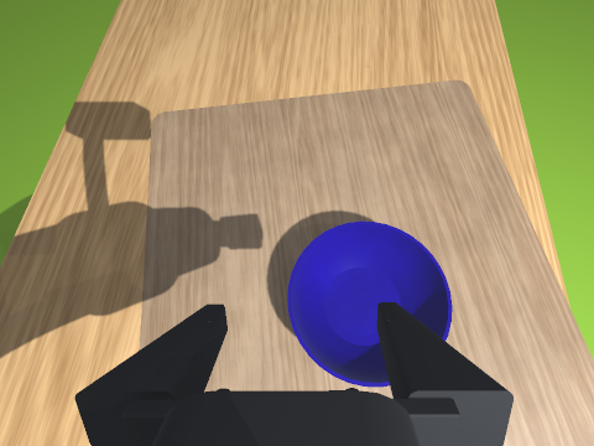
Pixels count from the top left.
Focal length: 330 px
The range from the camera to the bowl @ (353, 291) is 30.6 cm.
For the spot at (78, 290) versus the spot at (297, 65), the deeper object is the spot at (297, 65).
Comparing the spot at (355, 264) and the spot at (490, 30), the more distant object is the spot at (490, 30).
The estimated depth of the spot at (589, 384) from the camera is 27.0 cm.
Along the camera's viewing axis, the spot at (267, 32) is 45.8 cm out.
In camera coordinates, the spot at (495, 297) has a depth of 30.2 cm.
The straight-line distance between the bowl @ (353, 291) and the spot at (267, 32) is 36.7 cm.
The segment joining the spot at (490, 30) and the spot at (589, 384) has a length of 43.9 cm.
